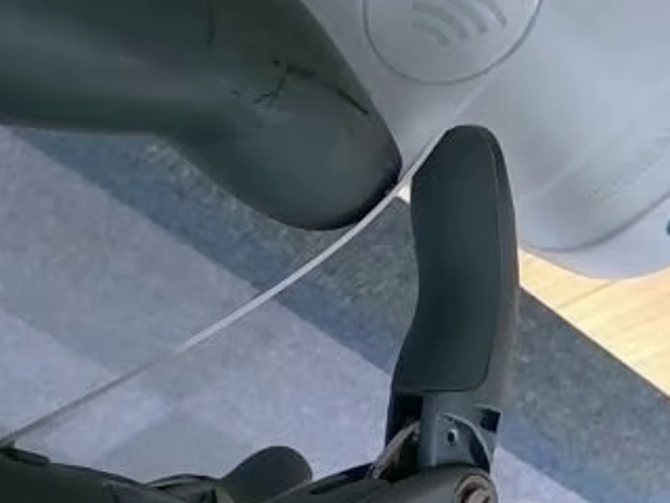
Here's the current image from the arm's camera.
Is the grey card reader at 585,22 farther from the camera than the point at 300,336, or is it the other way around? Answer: The point at 300,336.
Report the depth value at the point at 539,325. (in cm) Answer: 157.0 cm.
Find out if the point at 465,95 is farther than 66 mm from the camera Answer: Yes.
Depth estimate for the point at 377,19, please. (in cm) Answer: 15.4 cm.
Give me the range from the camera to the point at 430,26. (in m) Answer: 0.152 m.
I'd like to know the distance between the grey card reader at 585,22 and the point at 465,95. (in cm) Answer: 2.5 cm.
